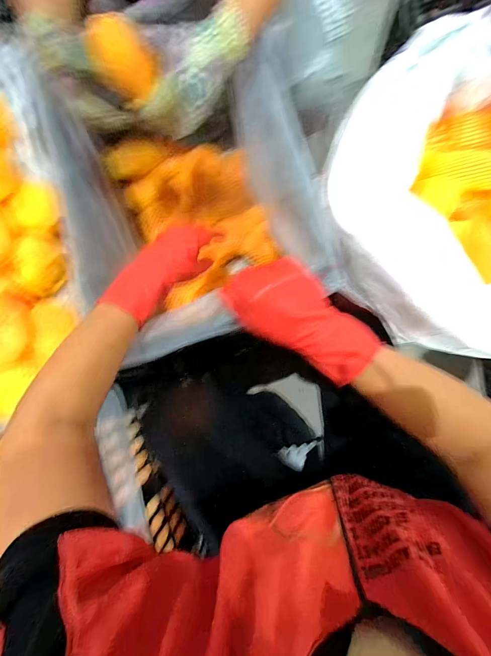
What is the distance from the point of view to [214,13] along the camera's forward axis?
0.336 m

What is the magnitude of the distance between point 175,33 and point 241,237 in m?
0.317

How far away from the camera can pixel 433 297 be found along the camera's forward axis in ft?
1.353

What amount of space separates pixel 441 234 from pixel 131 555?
19.01 inches

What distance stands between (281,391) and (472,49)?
30.15 inches

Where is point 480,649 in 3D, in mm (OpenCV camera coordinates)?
(134, 183, 163)

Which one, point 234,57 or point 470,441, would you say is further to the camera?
point 234,57

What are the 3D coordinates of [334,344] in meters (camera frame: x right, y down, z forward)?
(0.099, 0.019, 0.317)

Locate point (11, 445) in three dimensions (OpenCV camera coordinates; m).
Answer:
(-0.185, 0.092, 0.225)

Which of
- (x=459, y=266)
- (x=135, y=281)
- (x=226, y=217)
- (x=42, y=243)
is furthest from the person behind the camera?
(x=226, y=217)

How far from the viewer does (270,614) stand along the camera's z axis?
0.192 meters

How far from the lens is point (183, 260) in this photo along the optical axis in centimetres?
38.2

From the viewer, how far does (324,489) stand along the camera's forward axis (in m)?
0.310

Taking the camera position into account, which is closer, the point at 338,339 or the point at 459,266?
the point at 338,339

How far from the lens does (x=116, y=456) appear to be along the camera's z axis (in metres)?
0.410

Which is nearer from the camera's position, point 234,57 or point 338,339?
point 338,339

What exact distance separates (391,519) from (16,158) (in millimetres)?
718

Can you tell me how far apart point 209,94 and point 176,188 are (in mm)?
271

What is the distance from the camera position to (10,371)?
38.6 cm

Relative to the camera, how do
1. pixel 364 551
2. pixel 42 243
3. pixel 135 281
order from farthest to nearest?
pixel 42 243, pixel 135 281, pixel 364 551

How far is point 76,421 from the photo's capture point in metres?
0.248

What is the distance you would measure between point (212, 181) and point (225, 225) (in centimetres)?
10.6

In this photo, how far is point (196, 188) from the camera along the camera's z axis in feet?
2.071
